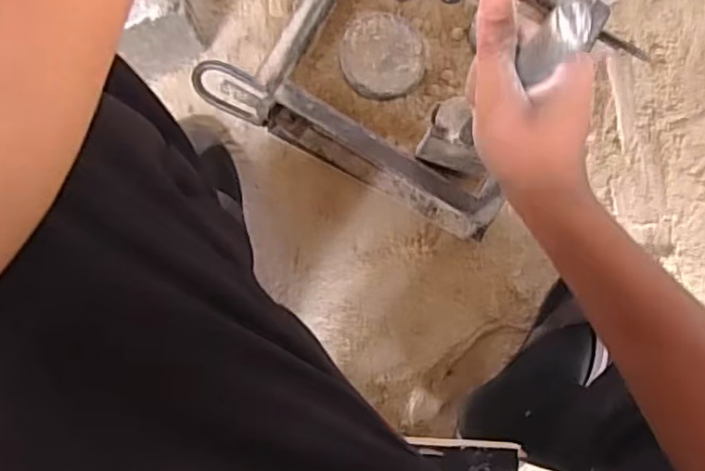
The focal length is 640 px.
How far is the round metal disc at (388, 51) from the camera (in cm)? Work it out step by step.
Edges: (382, 11), (382, 101)
Physical size ≈ 8.0 cm
Size in pixels = 101 - 11 = 90 px
Distance from the camera = focal length × physical size / size in pixels = 640 × 8.0 / 90 = 56.9 cm
